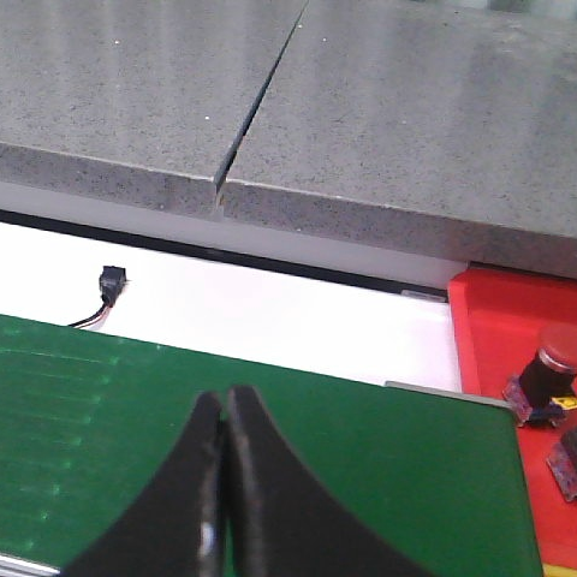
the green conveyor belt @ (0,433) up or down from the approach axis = down
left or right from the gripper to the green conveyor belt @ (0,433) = left
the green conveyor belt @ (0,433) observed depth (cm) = 32.9
